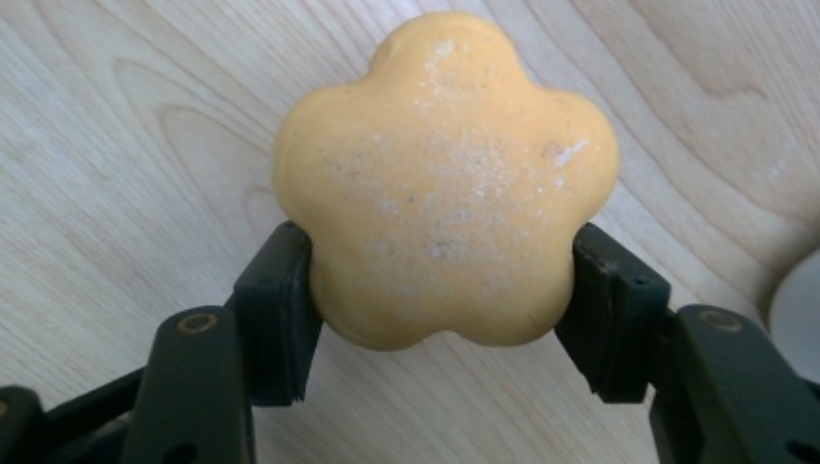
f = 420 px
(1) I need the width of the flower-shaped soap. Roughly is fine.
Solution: ~2 inches
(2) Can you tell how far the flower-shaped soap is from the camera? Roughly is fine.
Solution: ~3 inches
